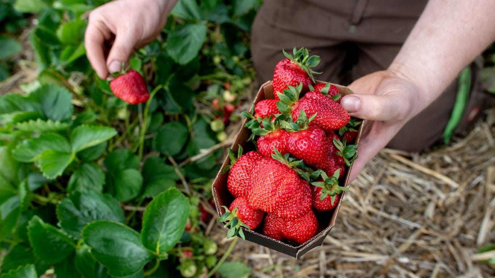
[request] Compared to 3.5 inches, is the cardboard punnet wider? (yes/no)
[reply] yes
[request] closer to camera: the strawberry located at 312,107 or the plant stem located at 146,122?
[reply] the strawberry
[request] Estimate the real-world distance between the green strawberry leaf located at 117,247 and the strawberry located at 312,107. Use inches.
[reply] 9.7 inches
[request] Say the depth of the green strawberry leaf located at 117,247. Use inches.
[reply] 18.5 inches
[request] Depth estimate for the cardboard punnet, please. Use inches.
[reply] 16.8 inches
